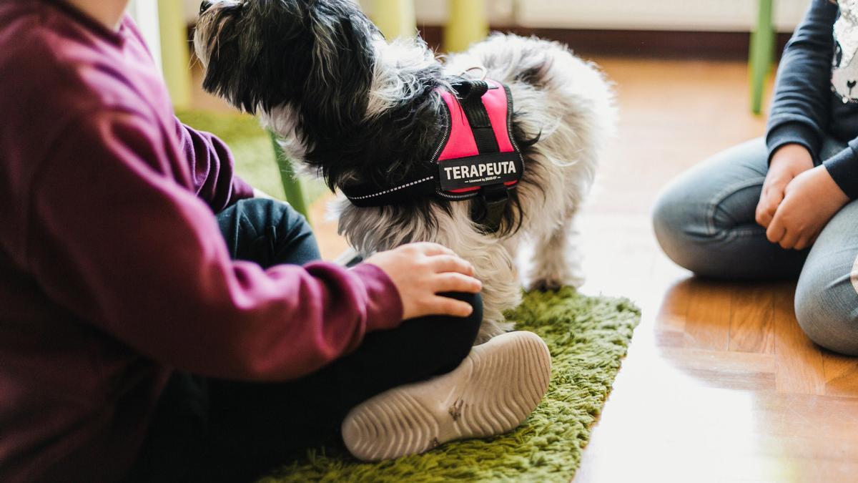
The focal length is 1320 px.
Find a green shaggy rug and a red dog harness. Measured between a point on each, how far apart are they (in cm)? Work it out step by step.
Green shaggy rug: pixel (549, 424), depth ≈ 127.8 cm
Red dog harness: pixel (464, 157), depth ≈ 129.8 cm
Offset across the image ≈ 27.2 cm
Depth offset = 129.8 - 127.8 = 2.0 cm
Total distance = √(offset across the image² + depth offset²) = √(27.2² + 2.0²) = 27.3 cm
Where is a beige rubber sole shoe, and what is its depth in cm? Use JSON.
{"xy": [454, 401], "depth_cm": 120.1}
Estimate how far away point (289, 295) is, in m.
1.018
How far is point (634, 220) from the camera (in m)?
1.814
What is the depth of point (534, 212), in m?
1.414
